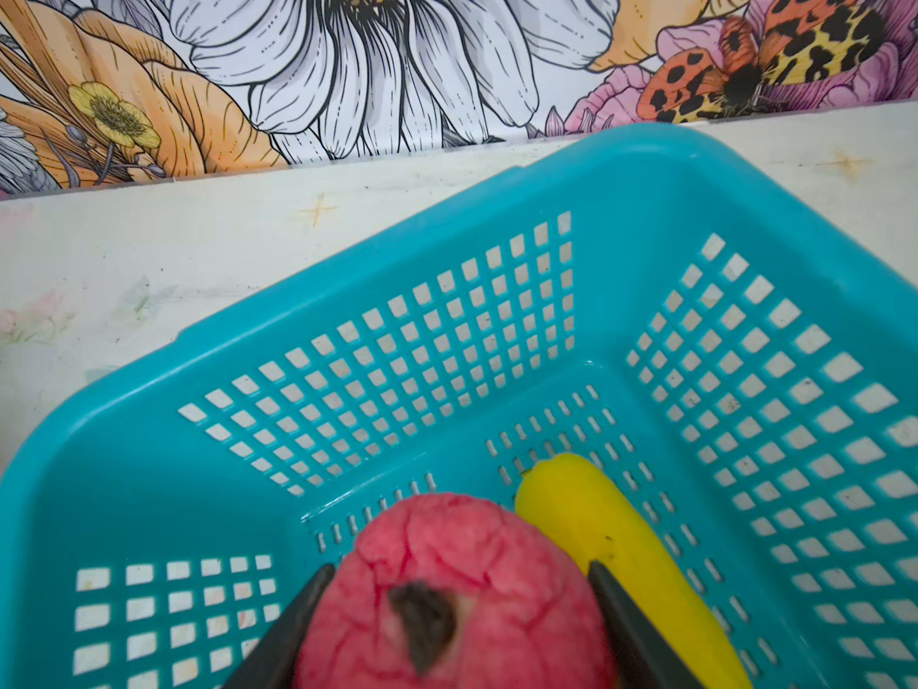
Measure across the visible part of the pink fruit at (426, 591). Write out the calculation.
Physical size ~ 5.1 cm
Endpoints: (325, 591), (591, 591)
Size in the image = 591 - 325 = 266 px
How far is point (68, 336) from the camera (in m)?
0.296
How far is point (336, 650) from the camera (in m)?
0.065
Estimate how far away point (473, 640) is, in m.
0.063
